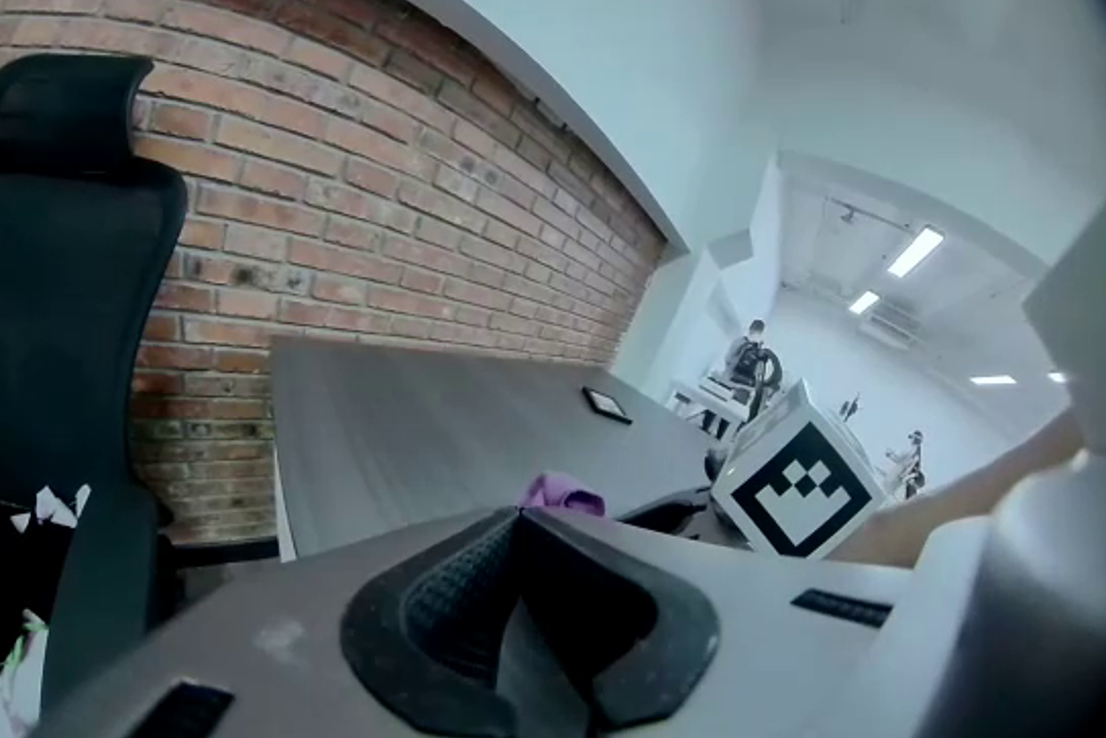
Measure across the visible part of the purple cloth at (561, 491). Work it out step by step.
Real size ≈ 5.3 cm
Endpoints: (528, 488), (599, 496)
Size in pixels = √((599 − 528)² + (496 − 488)²) = 71 px
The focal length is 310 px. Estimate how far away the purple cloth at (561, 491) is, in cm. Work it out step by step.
Depth = focal length × real size ÷ size in pixels = 310 × 5.3 ÷ 71 = 23.1 cm
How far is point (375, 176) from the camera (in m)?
0.52
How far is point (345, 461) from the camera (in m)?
0.31
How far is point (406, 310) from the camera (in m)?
0.71
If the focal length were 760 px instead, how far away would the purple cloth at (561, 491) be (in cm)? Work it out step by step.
Depth = focal length × real size ÷ size in pixels = 760 × 5.3 ÷ 71 = 56.7 cm
